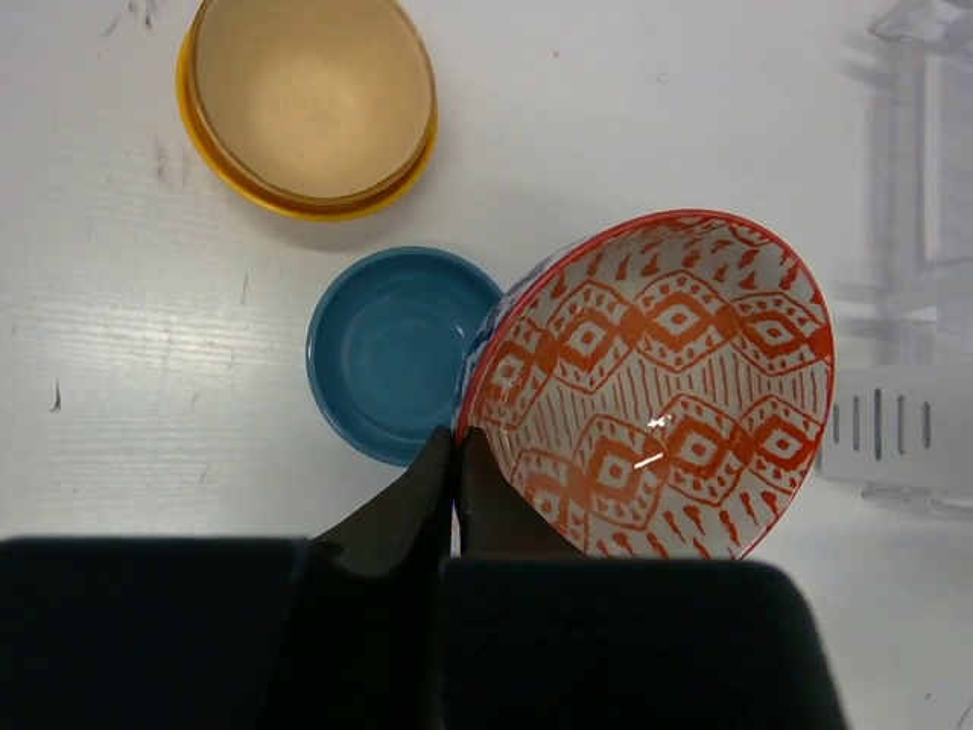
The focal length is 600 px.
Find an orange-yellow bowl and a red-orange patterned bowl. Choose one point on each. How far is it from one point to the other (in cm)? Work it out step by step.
Orange-yellow bowl: at (306, 98), depth ≈ 32.0 cm
Red-orange patterned bowl: at (646, 384), depth ≈ 19.5 cm
Offset across the image ≈ 21.3 cm
Depth offset = 32.0 − 19.5 = 12.5 cm
Distance = √(offset across the image² + depth offset²) = √(21.3² + 12.5²) = 24.7 cm
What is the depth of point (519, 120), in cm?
38.2
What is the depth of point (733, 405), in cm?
18.8
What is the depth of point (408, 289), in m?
0.337
